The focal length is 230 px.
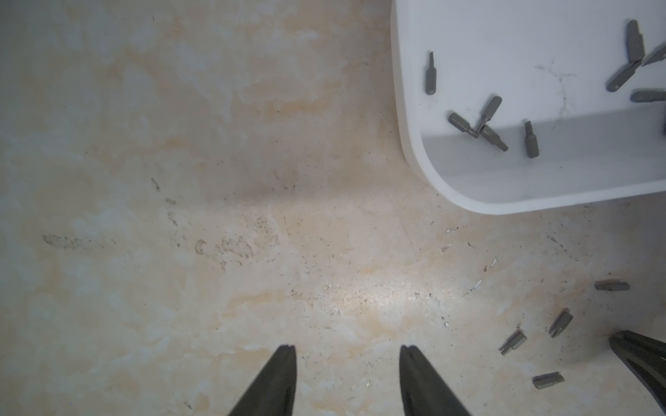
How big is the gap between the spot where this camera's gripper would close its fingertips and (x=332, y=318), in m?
0.112

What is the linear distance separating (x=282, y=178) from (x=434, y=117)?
0.393 ft

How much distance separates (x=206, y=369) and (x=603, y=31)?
39.3cm

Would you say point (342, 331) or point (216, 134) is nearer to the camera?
point (216, 134)

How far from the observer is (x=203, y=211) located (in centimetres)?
18.6

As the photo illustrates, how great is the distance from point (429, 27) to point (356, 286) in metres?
0.186

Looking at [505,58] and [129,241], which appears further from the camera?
[129,241]

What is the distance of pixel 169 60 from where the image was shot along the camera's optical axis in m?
0.166

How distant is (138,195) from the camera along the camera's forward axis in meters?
0.183

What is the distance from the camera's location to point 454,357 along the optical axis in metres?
0.208

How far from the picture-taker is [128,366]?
210 millimetres

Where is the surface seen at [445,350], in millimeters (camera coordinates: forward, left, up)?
(207, -96, -112)

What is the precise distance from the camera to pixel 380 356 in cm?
20.8

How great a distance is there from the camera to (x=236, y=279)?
0.196m

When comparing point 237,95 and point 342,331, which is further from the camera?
point 342,331

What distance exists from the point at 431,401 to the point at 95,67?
0.879ft

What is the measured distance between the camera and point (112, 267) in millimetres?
194

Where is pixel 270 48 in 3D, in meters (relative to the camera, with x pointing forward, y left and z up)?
(0.165, 0.048, 0.110)

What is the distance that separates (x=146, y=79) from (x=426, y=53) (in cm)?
20.1

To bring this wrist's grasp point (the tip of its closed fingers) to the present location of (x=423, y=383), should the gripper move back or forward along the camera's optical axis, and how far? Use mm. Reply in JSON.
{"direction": "back", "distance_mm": 25}

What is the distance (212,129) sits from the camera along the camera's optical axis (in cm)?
17.5

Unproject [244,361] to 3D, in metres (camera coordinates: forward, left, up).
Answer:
(0.209, 0.084, -0.123)

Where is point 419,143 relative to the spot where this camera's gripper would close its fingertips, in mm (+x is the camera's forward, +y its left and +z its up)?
(20, -40, 83)

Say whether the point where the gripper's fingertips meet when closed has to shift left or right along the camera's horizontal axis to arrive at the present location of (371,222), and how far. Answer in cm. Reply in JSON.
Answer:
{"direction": "right", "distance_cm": 2.7}

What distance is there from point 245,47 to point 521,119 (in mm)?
204
